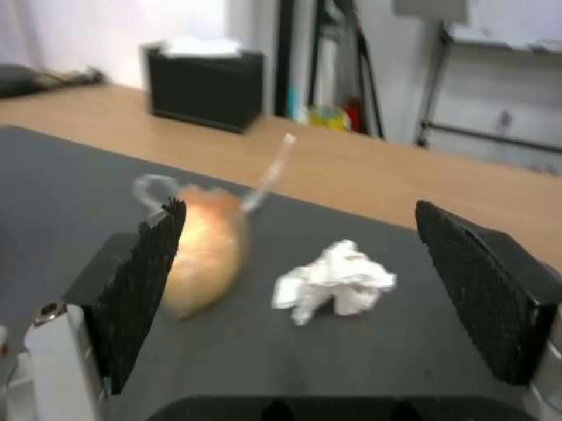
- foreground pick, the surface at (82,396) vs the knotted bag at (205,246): The surface at (82,396)
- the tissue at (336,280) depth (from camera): 0.222 meters
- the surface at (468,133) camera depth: 2.632 meters
